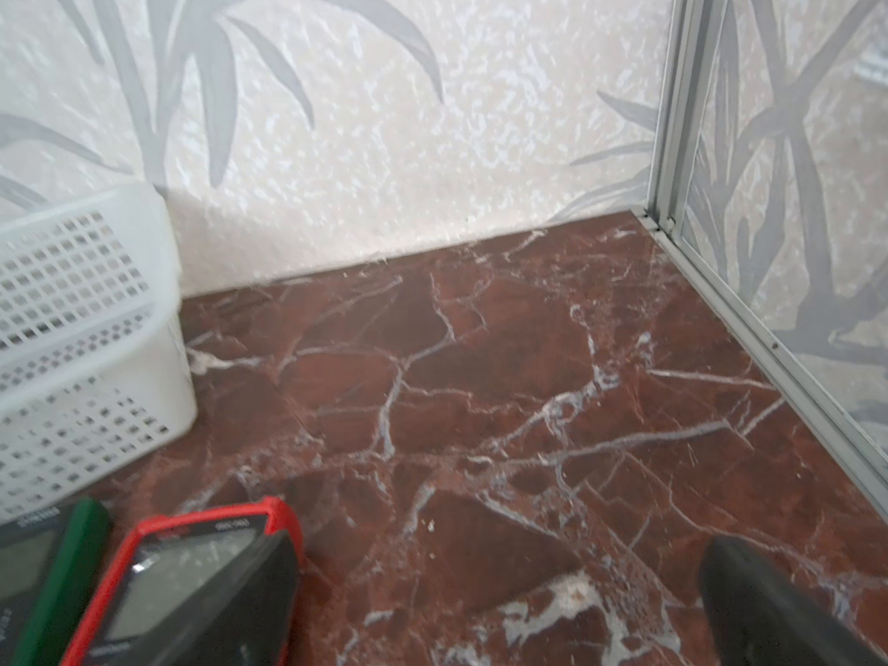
Scanning sideways across the image, starting from which edge, right or left, would the green multimeter at <2, 590> turn up sooner? left
Is a leftward move in the image the correct choice for getting from the green multimeter at <2, 590> to the red multimeter at <172, 553>? no
Which way should I slide the crop box to centre the red multimeter at <172, 553>, right or left? left
